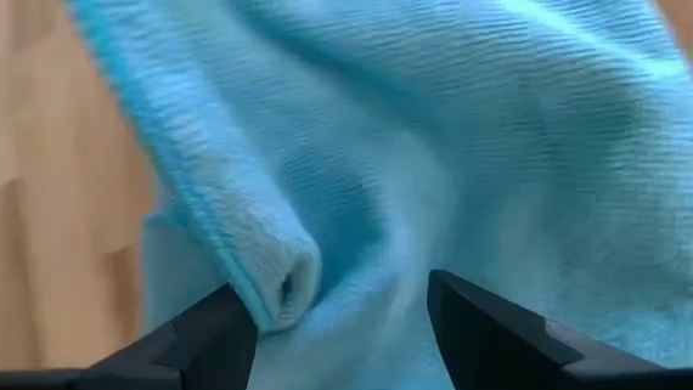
In the image from the wrist camera, what shift lines the gripper up on the towel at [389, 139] in cm? Number only. Use signs: + is right and up.
Answer:
(1.6, 3.5)
How far forward, along the gripper's axis, is the towel from the tips of the jaws in cm? Number only.
Answer:
3.8
